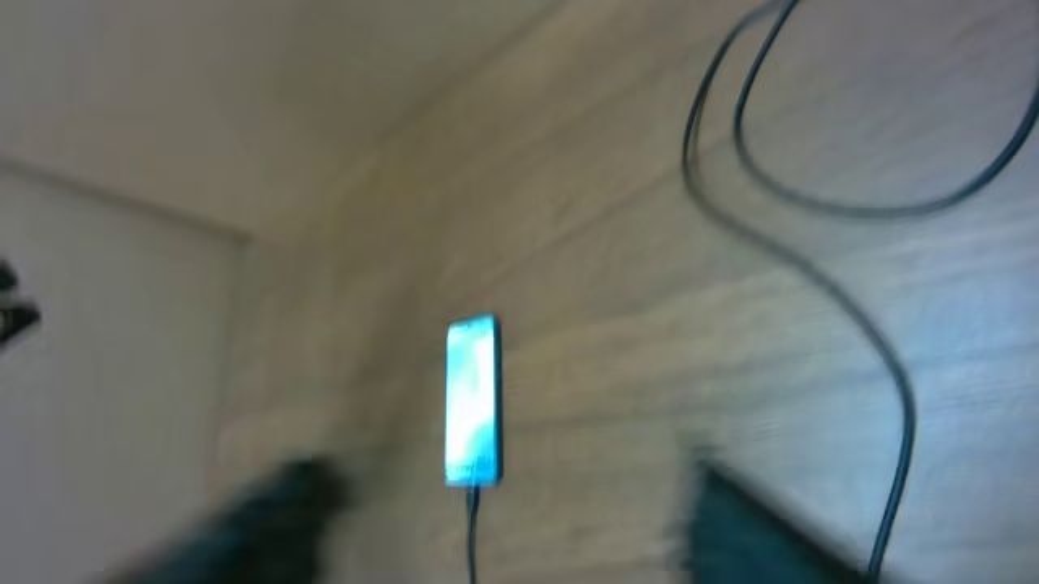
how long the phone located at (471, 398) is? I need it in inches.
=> It's 6.5 inches long.
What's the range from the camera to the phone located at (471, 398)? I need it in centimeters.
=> 52.2 centimeters, roughly.
